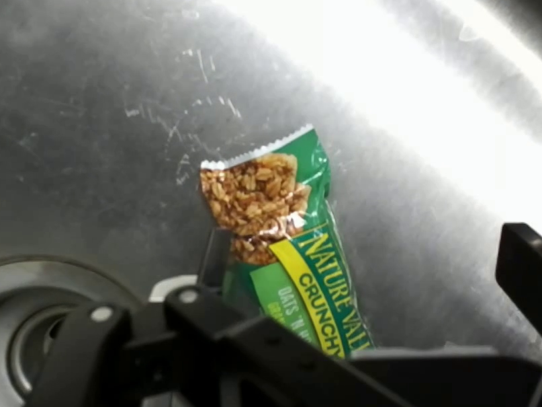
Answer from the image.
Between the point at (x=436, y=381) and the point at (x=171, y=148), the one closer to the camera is the point at (x=436, y=381).
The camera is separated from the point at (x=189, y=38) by 20 cm.
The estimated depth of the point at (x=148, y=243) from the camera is 21 cm.
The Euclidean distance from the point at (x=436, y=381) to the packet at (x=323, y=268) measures 10 cm.
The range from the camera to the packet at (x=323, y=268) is 19 cm.
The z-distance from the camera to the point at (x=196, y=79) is 20 cm.
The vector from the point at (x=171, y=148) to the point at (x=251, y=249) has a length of 6 cm.
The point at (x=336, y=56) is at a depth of 20 cm.
